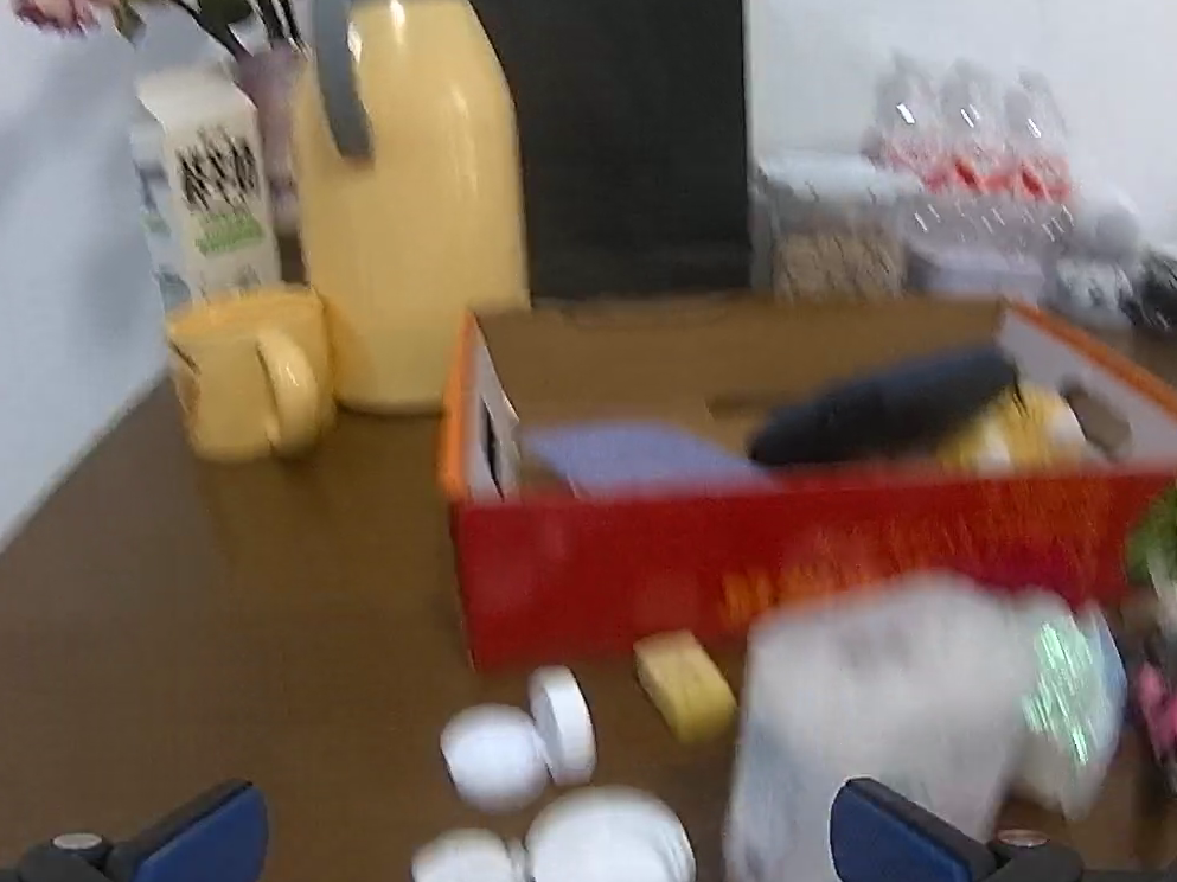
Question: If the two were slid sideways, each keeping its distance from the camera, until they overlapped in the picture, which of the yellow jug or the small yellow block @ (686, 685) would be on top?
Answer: The small yellow block.

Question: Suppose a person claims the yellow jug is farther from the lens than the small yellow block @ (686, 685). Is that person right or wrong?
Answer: Right.

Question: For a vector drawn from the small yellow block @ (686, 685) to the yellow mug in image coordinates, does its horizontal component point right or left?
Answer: Left.

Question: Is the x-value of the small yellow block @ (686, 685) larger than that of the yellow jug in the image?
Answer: Yes.

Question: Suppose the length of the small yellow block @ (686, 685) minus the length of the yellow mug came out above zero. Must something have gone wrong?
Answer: Yes.

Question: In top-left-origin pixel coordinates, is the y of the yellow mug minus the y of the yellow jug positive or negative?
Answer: Positive.

